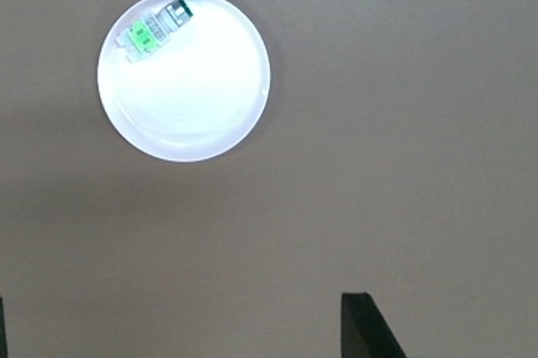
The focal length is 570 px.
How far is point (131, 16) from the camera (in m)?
0.603
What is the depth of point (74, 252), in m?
0.649
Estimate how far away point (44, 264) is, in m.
0.651
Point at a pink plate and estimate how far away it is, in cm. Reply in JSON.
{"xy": [196, 108], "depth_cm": 62.7}
